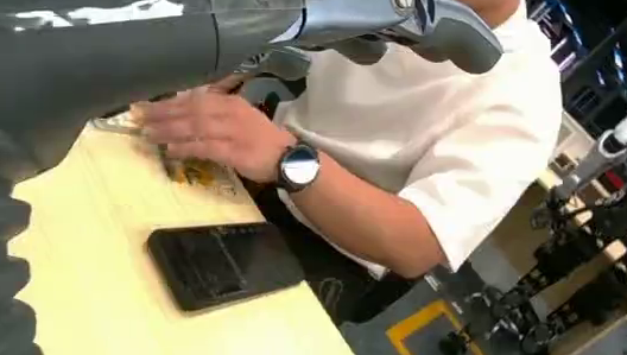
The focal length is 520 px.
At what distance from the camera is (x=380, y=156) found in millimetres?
713

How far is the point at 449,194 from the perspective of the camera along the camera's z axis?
1.987 ft

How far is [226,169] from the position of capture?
610 mm

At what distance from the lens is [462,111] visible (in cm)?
65.0

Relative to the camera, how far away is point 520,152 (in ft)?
2.046

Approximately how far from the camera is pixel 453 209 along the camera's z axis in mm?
602

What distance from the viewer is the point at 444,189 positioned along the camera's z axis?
60.7 cm

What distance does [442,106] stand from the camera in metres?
0.665
